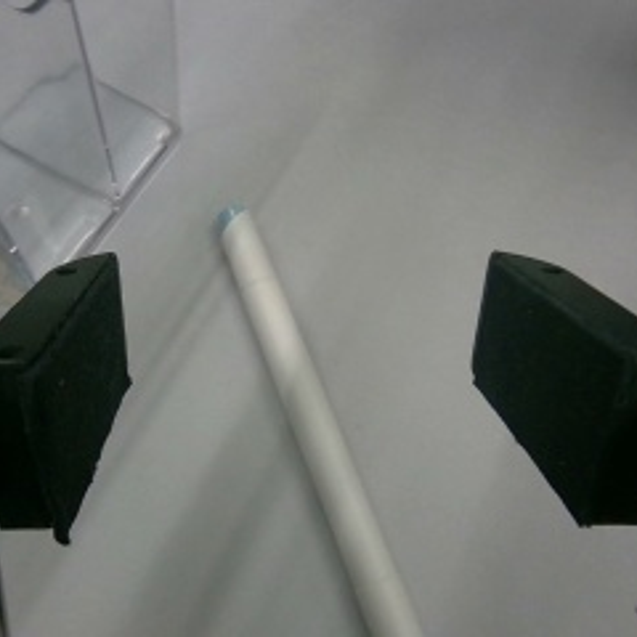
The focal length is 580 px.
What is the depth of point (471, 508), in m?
0.170
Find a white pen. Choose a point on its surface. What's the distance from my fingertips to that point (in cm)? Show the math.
Where the fingertips would meet: pixel (314, 329), depth ≈ 11.2 cm
White pen: pixel (303, 399), depth ≈ 16.8 cm
Forward = object depth - fingertip depth = 16.8 - 11.2 = 5.6 cm
Right of the fingertips ≈ 0.2 cm
Down from the fingertips ≈ 2.1 cm
Distance = sqrt(forward^2 + right^2 + down^2) = sqrt(5.6^2 + 0.2^2 + 2.1^2) = 6.0 cm
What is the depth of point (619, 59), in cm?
24.8
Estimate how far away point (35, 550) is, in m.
0.155
